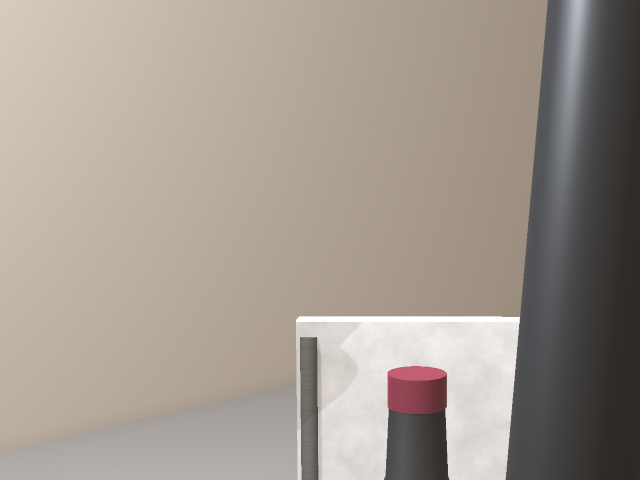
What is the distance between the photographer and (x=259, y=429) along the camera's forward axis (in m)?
4.348

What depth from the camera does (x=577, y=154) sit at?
0.425 metres

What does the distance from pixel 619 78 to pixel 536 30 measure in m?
5.485

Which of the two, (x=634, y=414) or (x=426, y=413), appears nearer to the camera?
(x=634, y=414)

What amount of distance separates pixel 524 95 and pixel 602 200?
542.0 cm

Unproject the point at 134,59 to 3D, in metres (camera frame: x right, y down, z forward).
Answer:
(-0.636, -0.619, 4.311)

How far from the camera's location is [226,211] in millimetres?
4646

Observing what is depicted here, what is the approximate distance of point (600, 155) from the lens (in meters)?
0.422

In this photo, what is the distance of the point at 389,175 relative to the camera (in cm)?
520.3

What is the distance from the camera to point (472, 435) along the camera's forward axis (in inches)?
80.09

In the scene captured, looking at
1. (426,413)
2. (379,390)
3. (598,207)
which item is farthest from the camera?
(379,390)

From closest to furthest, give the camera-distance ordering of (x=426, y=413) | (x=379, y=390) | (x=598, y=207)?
(x=598, y=207)
(x=426, y=413)
(x=379, y=390)

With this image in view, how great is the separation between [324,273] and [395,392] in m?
4.385

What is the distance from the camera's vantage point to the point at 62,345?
4231mm

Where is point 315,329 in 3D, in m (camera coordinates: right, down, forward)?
(-0.007, 0.144, 2.022)

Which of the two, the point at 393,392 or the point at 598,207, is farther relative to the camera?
the point at 393,392

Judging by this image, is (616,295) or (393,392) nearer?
(616,295)

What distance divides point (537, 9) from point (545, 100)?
17.966ft

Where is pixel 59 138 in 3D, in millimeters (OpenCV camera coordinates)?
(-859, -335, 4146)

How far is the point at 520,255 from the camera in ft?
19.147

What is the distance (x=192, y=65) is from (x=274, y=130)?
45.1 cm

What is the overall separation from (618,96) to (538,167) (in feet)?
0.131

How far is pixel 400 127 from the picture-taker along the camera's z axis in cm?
521.8
